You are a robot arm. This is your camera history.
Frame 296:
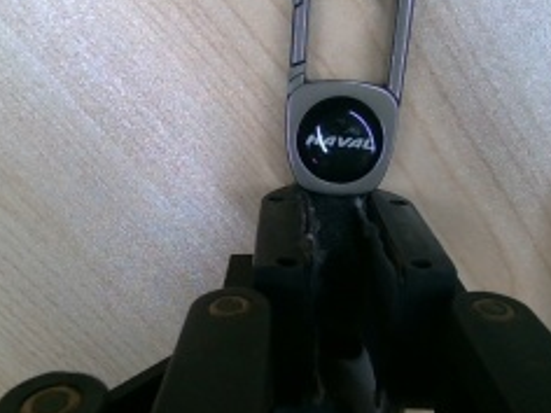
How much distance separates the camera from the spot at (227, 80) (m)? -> 0.098 meters.
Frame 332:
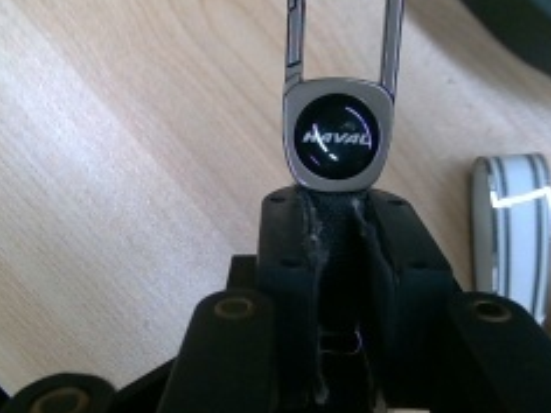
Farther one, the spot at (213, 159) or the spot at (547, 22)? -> The spot at (213, 159).
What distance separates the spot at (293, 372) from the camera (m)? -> 0.079 meters.
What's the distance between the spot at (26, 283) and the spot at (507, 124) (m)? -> 0.162 meters.
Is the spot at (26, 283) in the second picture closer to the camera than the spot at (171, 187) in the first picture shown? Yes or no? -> No.
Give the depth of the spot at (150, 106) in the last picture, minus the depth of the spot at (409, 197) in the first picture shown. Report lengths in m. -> 0.058 meters.
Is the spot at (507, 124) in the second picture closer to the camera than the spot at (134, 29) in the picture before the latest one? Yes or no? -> No.
